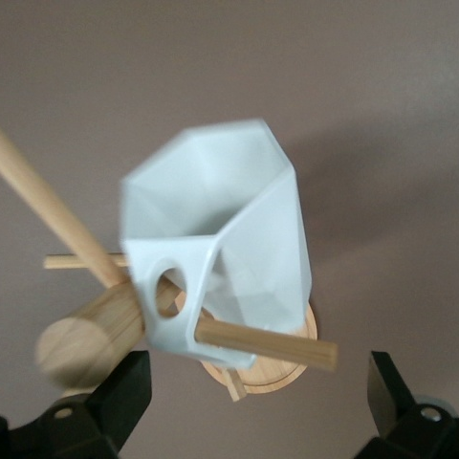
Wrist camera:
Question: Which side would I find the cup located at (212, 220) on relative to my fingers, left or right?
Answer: Left.

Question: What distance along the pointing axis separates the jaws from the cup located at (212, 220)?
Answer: Around 0.027 m.

